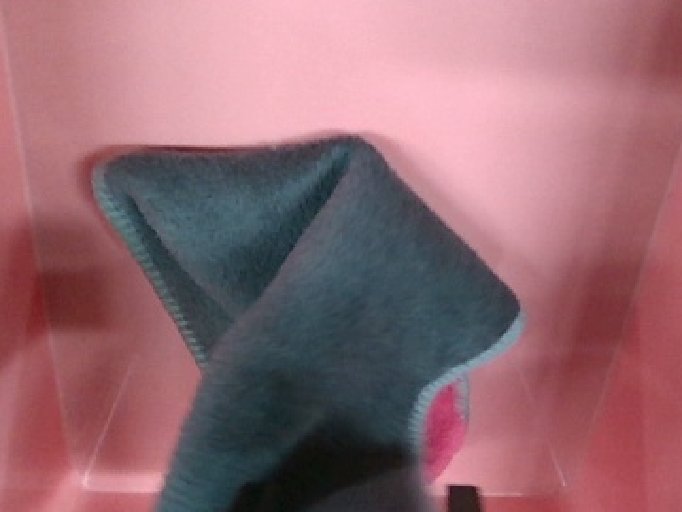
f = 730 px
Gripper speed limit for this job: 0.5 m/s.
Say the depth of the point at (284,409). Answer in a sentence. From the viewpoint of this photo, the point at (284,409) is 17.6 cm away.
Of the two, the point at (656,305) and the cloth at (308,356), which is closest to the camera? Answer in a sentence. Of the point at (656,305) and the cloth at (308,356), the lower depth value goes to the cloth at (308,356).
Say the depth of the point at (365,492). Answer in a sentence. The point at (365,492) has a depth from the camera of 16.7 cm.
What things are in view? a teal-grey cloth, something bright pink, a pink bin, dark gripper parts
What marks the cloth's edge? light blue overlock stitching
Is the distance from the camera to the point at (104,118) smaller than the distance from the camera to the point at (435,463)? yes
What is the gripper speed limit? 0.5 m/s
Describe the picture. A folded, fuzzy teal-grey cloth with stitched edges is in a pink bin, with a bit of bright pink showing beside it and dark gripper parts at the bottom.
